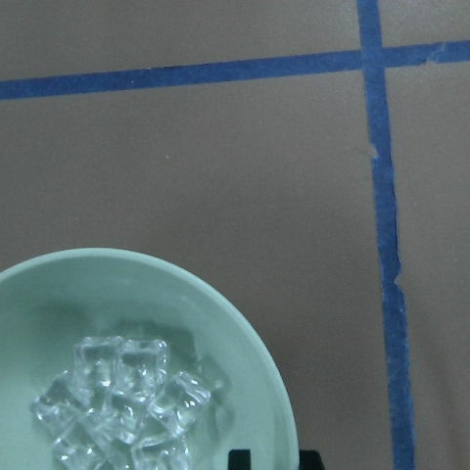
How wide do my fingers need to spread to hold the ice at pixel (141, 364)? In inches, please.
0.8 inches
